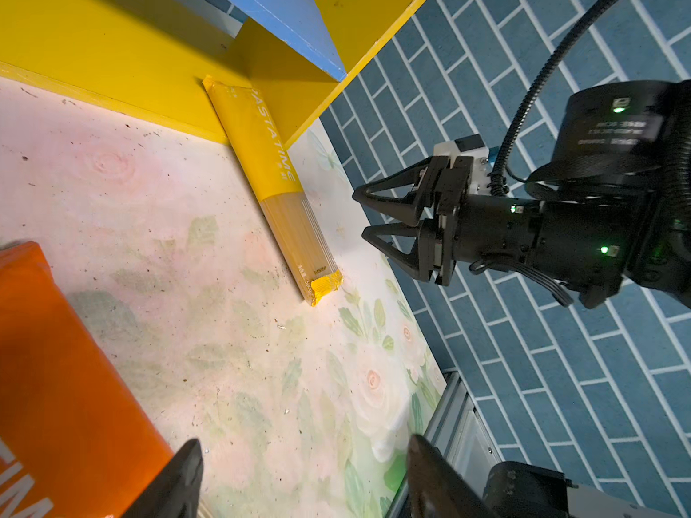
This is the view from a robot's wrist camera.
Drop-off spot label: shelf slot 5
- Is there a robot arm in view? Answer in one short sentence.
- Yes, a black robot arm is in view.
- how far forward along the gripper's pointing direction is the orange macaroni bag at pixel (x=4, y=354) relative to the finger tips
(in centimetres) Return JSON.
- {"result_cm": 5.2}
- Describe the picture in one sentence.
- A black robot arm reaches over a floral-patterned surface holding a yellow pack of spaghetti and an orange package, beside a yellow and blue shelf and a blue brick-patterned backdrop.
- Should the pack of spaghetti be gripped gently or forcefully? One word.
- Gently
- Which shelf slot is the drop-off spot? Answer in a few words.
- Shelf slot 5
